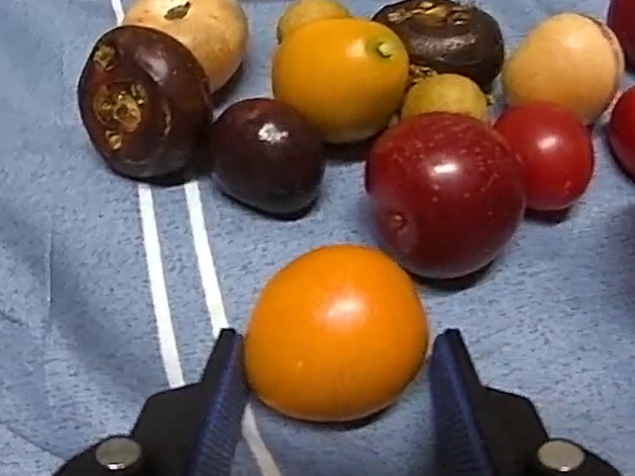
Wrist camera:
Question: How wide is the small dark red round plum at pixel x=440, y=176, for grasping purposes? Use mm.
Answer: I'd put it at 36 mm.

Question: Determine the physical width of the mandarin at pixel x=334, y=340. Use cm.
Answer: 4 cm or so.

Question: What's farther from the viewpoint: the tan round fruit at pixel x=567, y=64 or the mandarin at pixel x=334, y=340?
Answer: It's the tan round fruit.

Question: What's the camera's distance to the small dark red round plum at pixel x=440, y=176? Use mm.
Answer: Looks like 126 mm.

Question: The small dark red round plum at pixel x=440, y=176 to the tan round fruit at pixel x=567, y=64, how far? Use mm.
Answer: approx 65 mm

